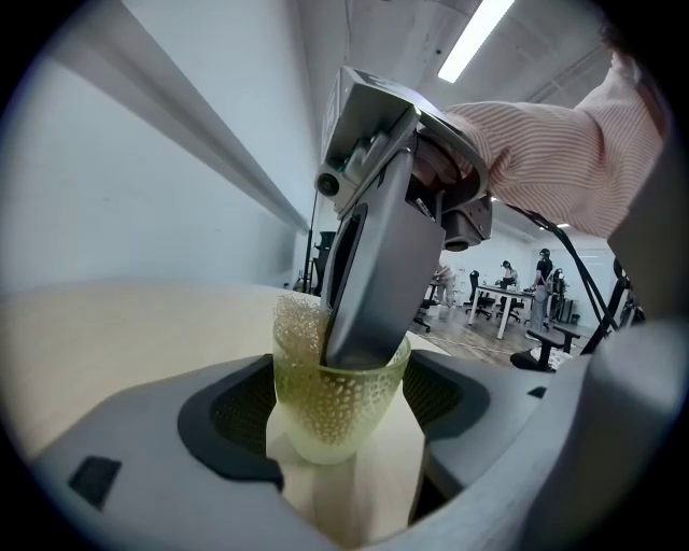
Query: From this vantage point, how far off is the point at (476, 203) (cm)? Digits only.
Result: 10.6
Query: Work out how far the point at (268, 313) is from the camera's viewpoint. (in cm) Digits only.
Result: 33.8
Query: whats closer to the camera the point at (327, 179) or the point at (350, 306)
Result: point at (350, 306)
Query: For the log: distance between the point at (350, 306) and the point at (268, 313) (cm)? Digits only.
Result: 32.1
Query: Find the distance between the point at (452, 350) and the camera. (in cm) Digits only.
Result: 171.7
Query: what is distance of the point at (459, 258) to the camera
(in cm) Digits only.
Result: 378.0
